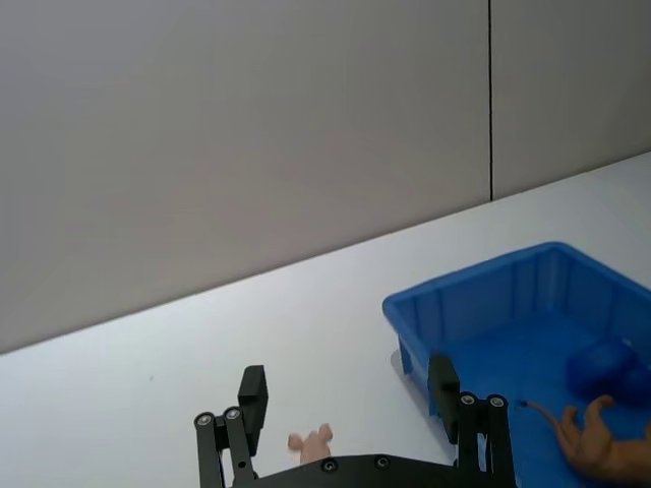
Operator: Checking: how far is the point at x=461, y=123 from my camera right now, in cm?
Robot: I'd estimate 54.7 centimeters.
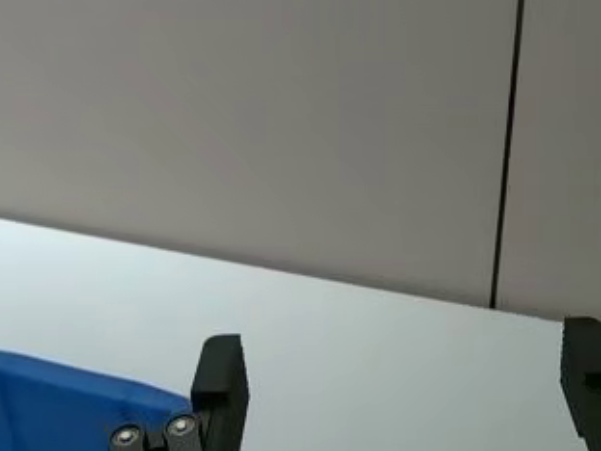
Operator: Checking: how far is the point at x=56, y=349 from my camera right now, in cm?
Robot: I'd estimate 54.9 centimeters.
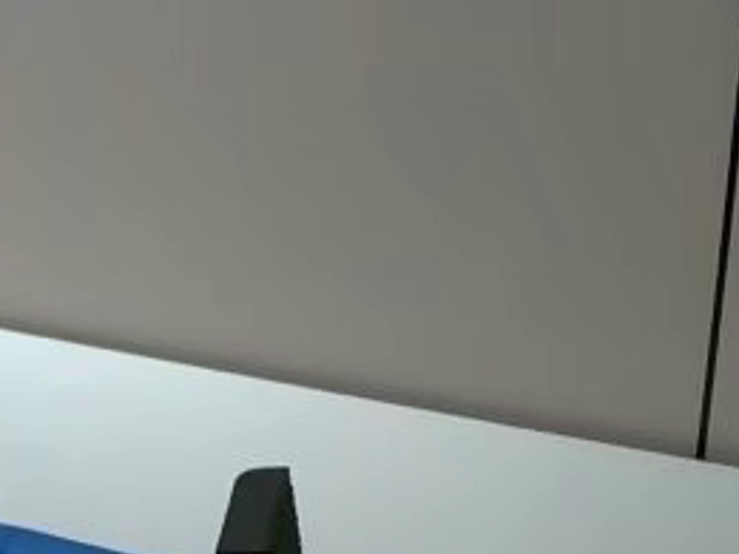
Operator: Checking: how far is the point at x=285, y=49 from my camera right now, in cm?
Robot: I'd estimate 56.4 centimeters.
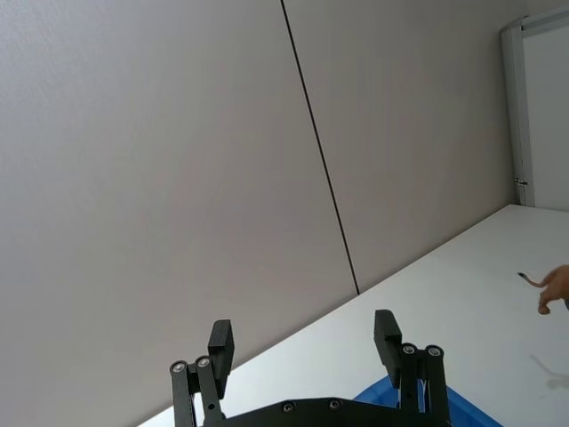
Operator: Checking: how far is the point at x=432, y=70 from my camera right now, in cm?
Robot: I'd estimate 60.6 centimeters.
